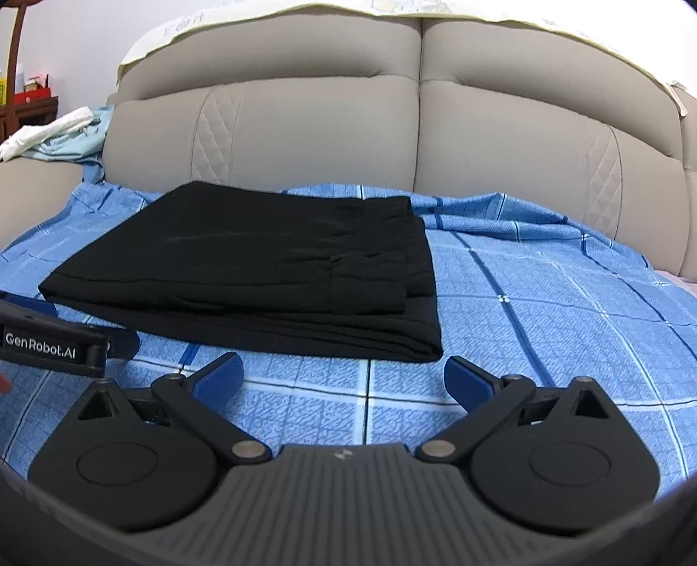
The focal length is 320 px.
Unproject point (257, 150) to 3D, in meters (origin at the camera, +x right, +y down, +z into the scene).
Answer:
(-0.138, -0.201, 0.477)

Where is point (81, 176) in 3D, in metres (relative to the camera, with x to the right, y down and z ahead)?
(-0.562, -0.215, 0.500)

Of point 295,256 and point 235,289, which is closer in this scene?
point 235,289

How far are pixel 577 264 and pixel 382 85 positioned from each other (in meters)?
0.40

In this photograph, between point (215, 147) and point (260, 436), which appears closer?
point (260, 436)

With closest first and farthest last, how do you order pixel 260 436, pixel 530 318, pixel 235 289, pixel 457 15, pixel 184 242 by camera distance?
pixel 260 436 → pixel 235 289 → pixel 530 318 → pixel 184 242 → pixel 457 15

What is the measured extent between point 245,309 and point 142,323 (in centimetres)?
7.7

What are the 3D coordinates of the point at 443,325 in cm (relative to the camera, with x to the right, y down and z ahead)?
(6.6, 3.2, 20.7)

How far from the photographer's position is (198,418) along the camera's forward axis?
0.07m

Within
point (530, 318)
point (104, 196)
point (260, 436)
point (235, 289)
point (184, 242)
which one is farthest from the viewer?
point (104, 196)

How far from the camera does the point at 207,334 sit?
18.2 cm

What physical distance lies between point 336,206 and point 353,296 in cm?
16.8

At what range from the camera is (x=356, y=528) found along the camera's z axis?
0.123ft

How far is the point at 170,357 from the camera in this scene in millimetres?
171

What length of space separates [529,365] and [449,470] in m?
0.15

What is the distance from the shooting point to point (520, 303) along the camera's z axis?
0.23m

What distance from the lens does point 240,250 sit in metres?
0.24

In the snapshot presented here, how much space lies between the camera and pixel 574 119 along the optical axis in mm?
407

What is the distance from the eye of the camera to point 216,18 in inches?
18.14

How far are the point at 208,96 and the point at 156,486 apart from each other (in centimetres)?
61.6

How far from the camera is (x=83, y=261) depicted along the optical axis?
22.0cm

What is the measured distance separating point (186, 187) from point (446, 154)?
14.90 inches

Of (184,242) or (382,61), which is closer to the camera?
(184,242)
